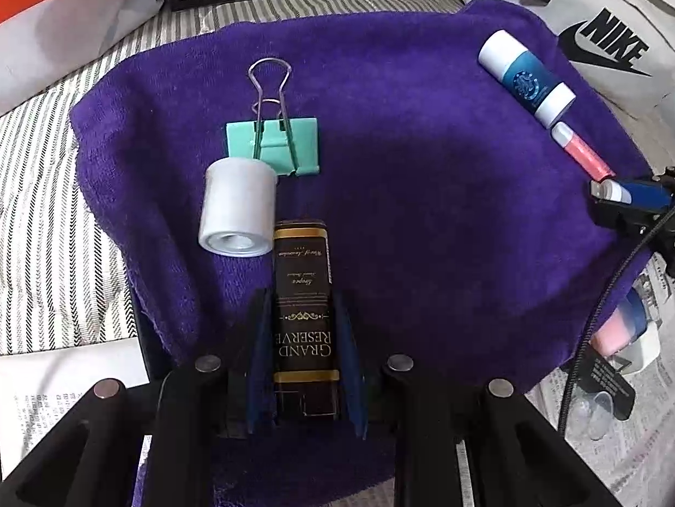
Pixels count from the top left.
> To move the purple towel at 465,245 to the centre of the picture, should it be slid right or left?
Left
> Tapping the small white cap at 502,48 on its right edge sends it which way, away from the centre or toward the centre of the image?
Toward the centre
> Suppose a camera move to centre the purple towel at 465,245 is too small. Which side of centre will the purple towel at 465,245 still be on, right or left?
Right
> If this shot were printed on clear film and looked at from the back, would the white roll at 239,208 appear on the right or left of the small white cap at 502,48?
Right
